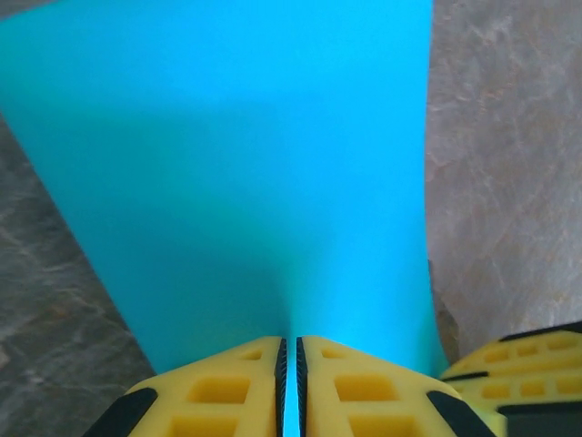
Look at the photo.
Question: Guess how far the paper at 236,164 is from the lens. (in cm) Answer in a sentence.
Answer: Along the camera's viewing axis, the paper at 236,164 is 8.3 cm out.

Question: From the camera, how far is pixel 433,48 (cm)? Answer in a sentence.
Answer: The camera is separated from pixel 433,48 by 13.7 cm.

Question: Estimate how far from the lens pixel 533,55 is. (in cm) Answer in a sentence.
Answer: Pixel 533,55 appears at a camera distance of 18.4 cm.

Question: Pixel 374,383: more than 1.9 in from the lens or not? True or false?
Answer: true

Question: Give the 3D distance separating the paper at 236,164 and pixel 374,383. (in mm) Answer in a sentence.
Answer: A straight line from the paper at 236,164 to pixel 374,383 would be 55 mm long.

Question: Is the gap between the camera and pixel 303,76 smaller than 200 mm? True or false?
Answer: true

